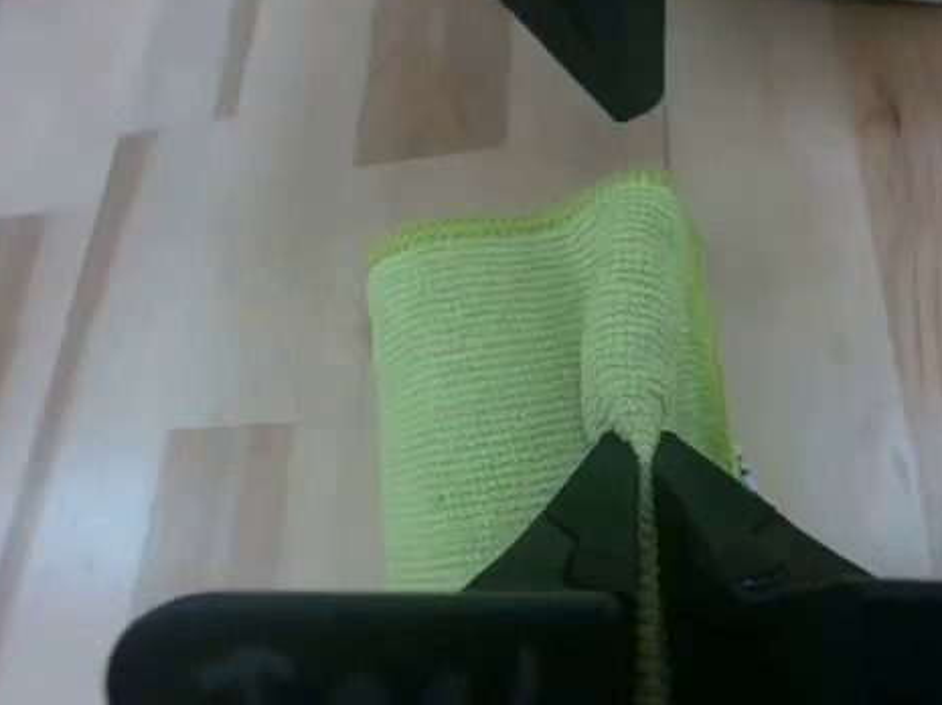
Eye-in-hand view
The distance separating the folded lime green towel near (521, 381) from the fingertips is 1 inch.
